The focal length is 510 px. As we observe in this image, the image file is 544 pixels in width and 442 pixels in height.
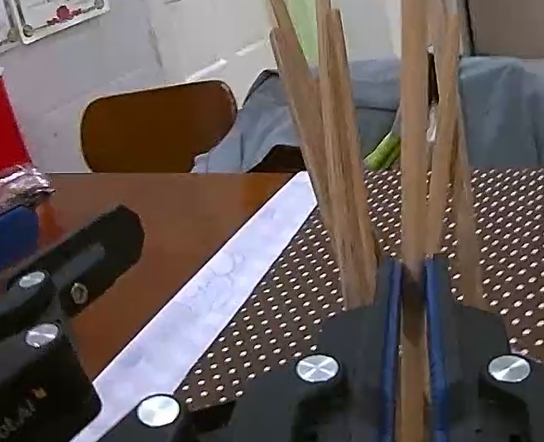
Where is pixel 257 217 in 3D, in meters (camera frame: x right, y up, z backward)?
(-0.015, 0.004, -0.525)

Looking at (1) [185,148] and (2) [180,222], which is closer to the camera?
(2) [180,222]

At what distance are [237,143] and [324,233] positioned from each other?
0.961 feet

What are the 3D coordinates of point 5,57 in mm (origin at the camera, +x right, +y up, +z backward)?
(-609, 319, -982)

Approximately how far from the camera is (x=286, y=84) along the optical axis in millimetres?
165

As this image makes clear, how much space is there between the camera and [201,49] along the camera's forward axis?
168.1 centimetres

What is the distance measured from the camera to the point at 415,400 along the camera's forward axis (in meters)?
0.129

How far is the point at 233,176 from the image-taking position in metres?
0.648

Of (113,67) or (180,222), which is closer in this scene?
(180,222)

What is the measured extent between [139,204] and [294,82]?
20.49 inches

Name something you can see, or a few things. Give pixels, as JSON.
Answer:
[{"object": "chopstick", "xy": [411, 126]}]

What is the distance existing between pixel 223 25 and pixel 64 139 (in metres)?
0.877

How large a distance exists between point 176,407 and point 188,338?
1.039 ft

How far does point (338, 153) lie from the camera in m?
0.152

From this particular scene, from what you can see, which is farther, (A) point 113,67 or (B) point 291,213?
(A) point 113,67

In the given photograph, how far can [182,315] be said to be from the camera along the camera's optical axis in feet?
1.365

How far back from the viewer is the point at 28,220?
0.576 feet

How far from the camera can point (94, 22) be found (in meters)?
1.187
